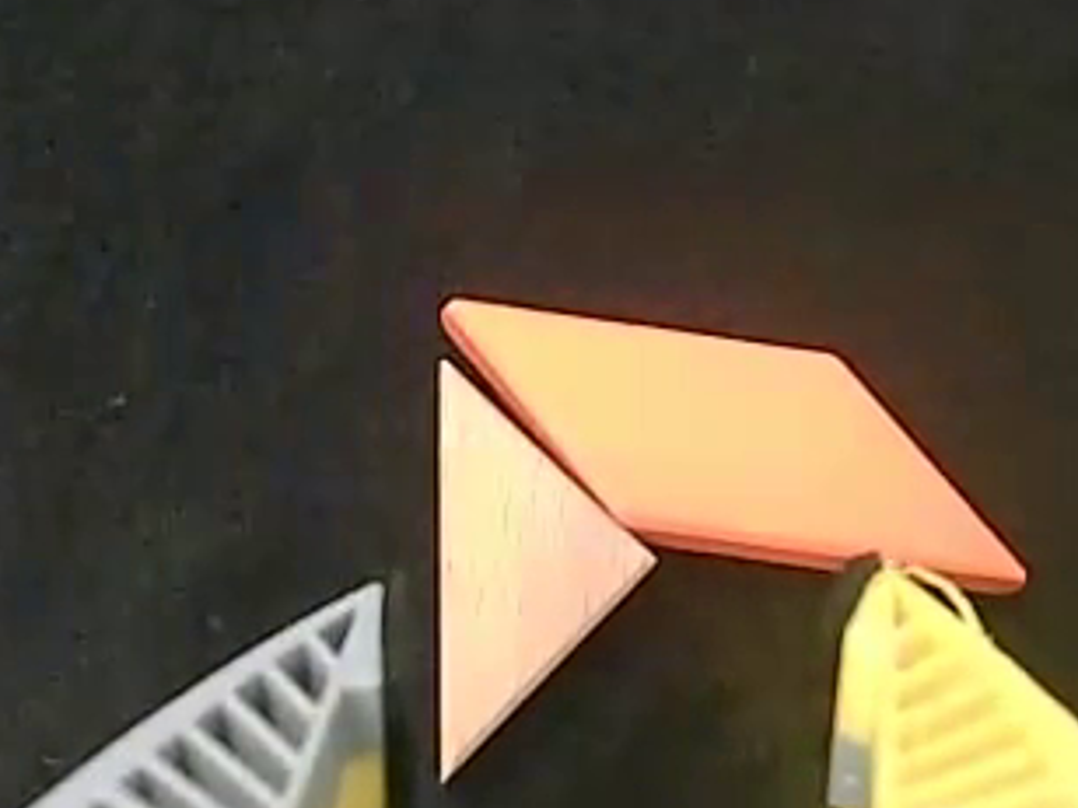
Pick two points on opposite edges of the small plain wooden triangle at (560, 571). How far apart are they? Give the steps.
True span ~ 2.3 cm
Endpoints: (439, 571), (645, 571)
Apparent span = 645 - 439 = 206 px
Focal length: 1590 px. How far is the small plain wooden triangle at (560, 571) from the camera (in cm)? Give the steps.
Depth = focal length * true span / apparent span = 1590 * 2.3 / 206 = 17.8 cm
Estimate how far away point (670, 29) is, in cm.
21.5
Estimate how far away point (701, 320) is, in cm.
20.0
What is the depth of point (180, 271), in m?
0.196
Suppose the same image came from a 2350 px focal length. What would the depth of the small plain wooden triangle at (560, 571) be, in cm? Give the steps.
Depth = focal length * true span / apparent span = 2350 * 2.3 / 206 = 26.2 cm
